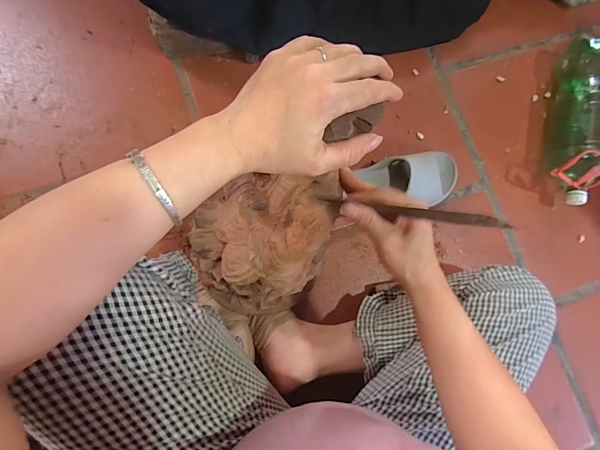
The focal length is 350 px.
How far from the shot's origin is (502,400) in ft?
1.045

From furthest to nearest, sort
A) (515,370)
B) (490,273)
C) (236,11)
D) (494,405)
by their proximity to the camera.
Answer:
(236,11) → (490,273) → (515,370) → (494,405)

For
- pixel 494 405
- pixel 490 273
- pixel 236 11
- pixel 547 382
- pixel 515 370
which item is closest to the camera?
pixel 494 405

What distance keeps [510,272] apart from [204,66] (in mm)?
676

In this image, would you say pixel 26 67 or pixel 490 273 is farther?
pixel 26 67

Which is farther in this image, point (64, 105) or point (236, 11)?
point (64, 105)

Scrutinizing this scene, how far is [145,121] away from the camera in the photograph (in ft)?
2.259

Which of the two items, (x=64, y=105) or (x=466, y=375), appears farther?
(x=64, y=105)

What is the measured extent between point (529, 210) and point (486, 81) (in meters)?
0.287

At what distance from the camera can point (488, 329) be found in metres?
0.480

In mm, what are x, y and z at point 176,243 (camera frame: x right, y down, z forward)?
(-228, 34, 650)

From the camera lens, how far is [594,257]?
0.700 meters

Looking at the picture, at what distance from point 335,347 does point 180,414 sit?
30.9cm

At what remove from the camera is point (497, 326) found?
0.482 m

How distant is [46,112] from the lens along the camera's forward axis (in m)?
0.682

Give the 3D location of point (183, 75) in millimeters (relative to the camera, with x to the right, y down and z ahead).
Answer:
(-235, -301, 704)

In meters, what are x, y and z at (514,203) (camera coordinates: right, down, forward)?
(0.436, -0.043, 0.712)

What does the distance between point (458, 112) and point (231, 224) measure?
54.1 cm

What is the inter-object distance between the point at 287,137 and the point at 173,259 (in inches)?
12.89

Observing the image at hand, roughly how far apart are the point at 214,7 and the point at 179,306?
511 mm

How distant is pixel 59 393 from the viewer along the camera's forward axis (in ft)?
0.791

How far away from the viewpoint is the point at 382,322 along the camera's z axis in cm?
55.6

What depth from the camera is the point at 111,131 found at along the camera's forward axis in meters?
0.683
